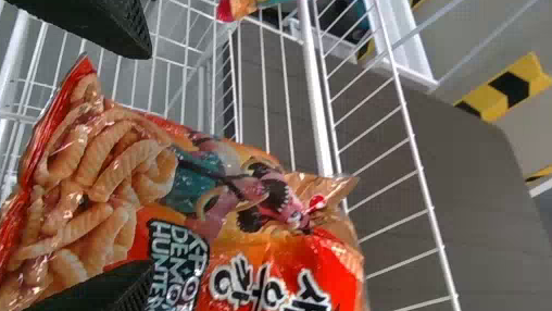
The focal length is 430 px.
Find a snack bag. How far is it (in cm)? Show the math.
Location: (256, 298)
Endpoints: (18, 188), (362, 285)
Apparent span = √((362 − 18)² + (285 − 188)²) = 357 px
Real span ≈ 19.6 cm
Distance = focal length × real span / apparent span = 430 × 19.6 / 357 = 23.6 cm
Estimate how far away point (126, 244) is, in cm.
19.9
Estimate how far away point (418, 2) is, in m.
1.851
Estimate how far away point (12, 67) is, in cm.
52.9
